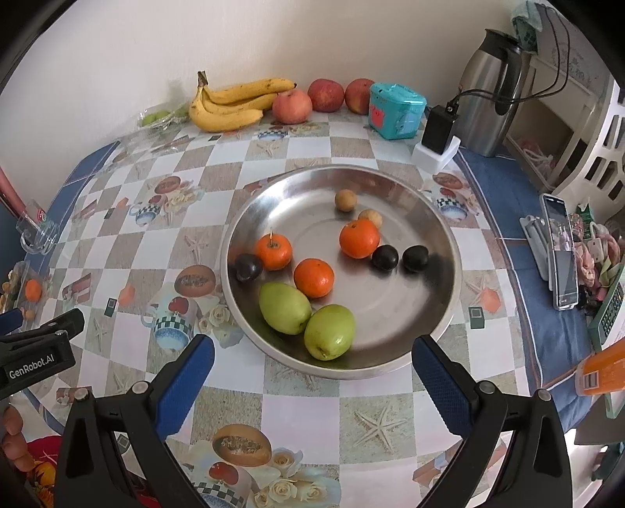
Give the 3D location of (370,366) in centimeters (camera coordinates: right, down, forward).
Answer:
(4.5, 7.4, 16.6)

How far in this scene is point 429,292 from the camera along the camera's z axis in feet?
0.71

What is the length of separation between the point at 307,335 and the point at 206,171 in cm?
30.0

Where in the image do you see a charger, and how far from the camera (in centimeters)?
(440, 131), 26.1 centimeters

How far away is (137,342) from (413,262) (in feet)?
1.01

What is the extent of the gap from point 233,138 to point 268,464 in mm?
465

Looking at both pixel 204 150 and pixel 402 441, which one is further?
pixel 204 150

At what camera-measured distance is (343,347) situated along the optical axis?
0.570ft

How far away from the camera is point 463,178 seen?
1.015 ft

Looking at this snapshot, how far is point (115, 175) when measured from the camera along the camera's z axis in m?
0.36

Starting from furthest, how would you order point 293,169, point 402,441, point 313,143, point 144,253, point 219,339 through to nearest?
point 313,143 > point 293,169 > point 144,253 > point 219,339 > point 402,441

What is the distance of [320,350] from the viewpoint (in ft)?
0.56

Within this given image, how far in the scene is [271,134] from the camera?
36.5cm

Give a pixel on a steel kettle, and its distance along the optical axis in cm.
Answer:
[480, 120], 30.5 cm

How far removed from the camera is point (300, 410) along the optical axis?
7.01 inches

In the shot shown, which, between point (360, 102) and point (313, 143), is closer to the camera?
point (313, 143)

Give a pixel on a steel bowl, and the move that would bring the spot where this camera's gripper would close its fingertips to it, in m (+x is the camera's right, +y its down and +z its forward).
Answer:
(438, 235), offset (0.134, -0.072, 0.100)

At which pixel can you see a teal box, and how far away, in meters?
(397,110), 0.297 meters

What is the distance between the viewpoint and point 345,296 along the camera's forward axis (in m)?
0.23

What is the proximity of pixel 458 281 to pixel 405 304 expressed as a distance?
0.06 m

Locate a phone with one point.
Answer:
[561,250]

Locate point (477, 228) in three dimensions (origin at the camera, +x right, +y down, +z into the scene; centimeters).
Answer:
(22.2, -5.4, 26.1)
